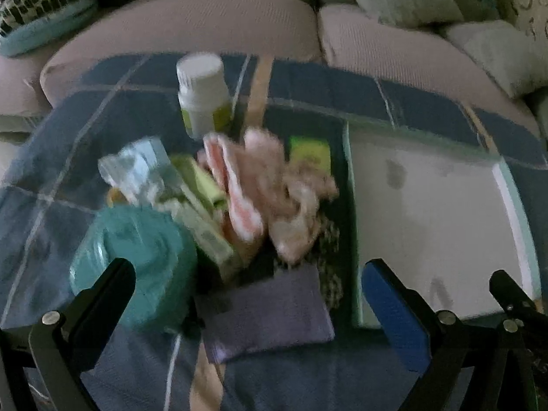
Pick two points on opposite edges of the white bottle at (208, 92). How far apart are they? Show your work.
Actual size ≈ 5.5 cm
Opposite edges: (178, 99), (228, 89)
Size in pixels = √((228 - 178)² + (99 - 89)²) = 51 px
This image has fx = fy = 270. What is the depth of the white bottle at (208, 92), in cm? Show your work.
Distance = focal length × actual size / size in pixels = 270 × 5.5 / 51 = 29.1 cm
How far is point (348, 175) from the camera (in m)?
0.28
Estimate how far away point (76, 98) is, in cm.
36.6
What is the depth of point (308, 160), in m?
0.27
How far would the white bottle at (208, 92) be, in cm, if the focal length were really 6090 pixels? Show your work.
Distance = focal length × actual size / size in pixels = 6090 × 5.5 / 51 = 656.8 cm
